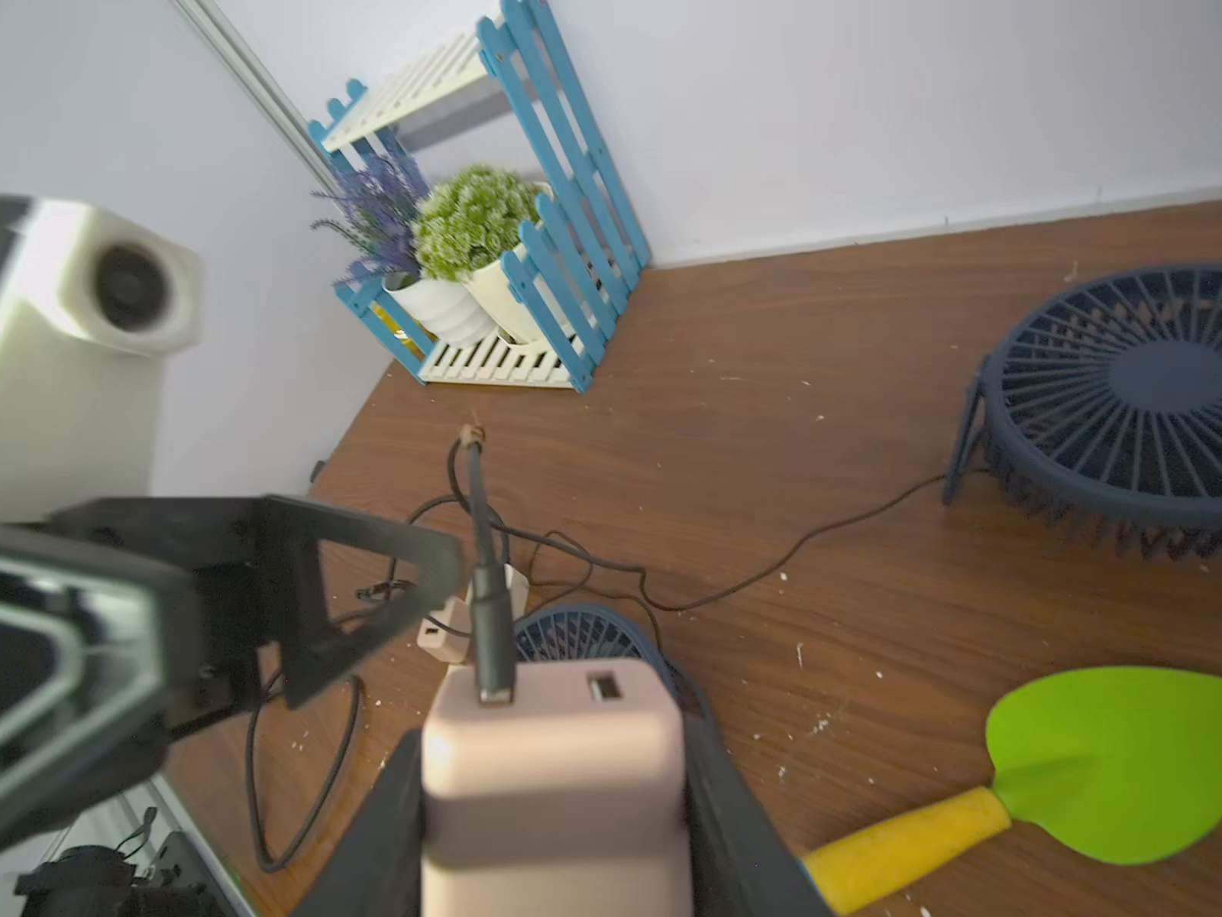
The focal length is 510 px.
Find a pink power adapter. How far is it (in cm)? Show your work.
Pixel: (557, 787)
Opposite edges: (422, 787), (683, 787)
Apparent size = 683 - 422 = 261 px
Physical size: about 3.8 cm
Distance = focal length * physical size / apparent size = 510 * 3.8 / 261 = 7.4 cm
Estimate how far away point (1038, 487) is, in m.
0.272
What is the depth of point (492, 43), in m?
0.445
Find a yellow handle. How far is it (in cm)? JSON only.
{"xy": [911, 850], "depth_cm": 24.0}
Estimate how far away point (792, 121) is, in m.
0.467
